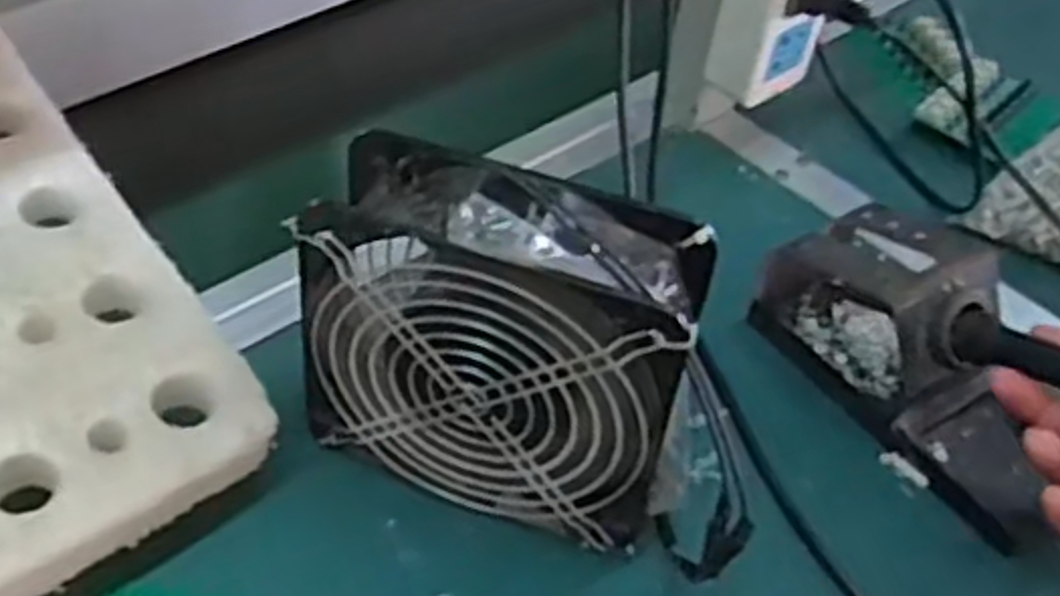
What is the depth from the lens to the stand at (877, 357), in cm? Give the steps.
Edges: (766, 263), (1043, 523)
Physical span across the view ≈ 17.4 cm
Span in pixels = √((1043 − 766)² + (523 − 263)²) = 380 px
Focal length ≈ 1140 px
Depth = focal length × physical span ÷ span in pixels = 1140 × 17.4 ÷ 380 = 52.2 cm
